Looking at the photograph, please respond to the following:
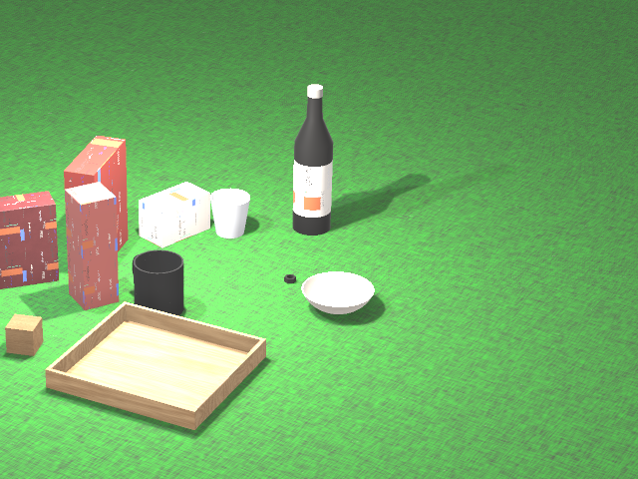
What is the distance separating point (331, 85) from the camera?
428.1cm

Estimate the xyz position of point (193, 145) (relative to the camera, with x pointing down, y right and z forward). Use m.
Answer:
(-0.205, -0.273, 3.960)

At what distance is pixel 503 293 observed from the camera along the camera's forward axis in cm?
340.6

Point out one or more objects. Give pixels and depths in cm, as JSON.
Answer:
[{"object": "mug", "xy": [159, 280], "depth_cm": 324.6}, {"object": "cube", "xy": [24, 334], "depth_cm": 314.6}]

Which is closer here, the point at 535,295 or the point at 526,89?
the point at 535,295

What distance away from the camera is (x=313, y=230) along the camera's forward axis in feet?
11.777

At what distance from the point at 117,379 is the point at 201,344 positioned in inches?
7.23

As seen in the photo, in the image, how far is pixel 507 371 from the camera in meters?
3.159

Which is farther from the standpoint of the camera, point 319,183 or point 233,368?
point 319,183

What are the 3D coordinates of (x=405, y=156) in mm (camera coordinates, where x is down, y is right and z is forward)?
(-180, 187, 3940)

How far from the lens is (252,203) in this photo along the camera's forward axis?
146.32 inches

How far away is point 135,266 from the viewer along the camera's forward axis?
326.1cm

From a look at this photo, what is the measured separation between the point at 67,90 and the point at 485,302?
4.295 ft

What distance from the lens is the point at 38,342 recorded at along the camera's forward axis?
10.427ft

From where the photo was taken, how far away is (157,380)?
121.90 inches

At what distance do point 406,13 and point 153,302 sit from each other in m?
1.700

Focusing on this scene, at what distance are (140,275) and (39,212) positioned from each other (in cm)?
23.4

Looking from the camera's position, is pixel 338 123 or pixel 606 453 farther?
pixel 338 123
